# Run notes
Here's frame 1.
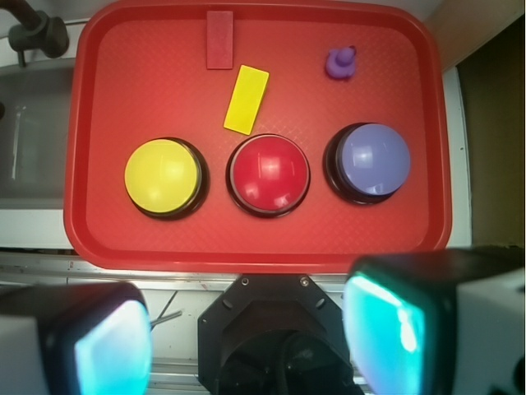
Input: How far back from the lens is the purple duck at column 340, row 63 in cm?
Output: Around 28.4 cm.
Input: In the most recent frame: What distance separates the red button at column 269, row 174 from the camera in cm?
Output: It's 26.2 cm away.
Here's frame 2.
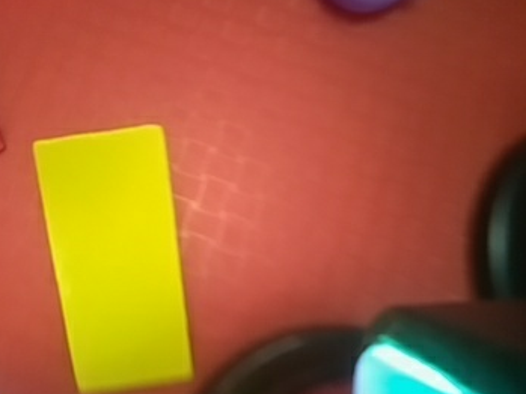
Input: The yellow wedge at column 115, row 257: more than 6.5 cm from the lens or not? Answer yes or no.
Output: Yes
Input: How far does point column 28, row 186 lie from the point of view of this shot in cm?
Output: Point column 28, row 186 sits about 12.9 cm away.
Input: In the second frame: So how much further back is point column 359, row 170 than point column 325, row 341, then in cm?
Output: 2.5 cm farther.
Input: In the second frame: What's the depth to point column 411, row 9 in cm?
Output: Around 16.2 cm.
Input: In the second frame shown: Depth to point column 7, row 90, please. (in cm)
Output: The camera is 13.1 cm from point column 7, row 90.
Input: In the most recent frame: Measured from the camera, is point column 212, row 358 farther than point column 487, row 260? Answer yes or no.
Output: No
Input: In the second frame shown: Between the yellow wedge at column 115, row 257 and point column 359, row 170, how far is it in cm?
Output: Best guess: 7.5 cm.
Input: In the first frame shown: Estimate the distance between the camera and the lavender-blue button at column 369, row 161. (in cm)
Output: I'd say 26.3 cm.
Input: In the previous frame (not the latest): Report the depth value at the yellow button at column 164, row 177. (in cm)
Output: About 26.2 cm.
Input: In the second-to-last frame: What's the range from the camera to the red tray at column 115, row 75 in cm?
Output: Approximately 29.8 cm.
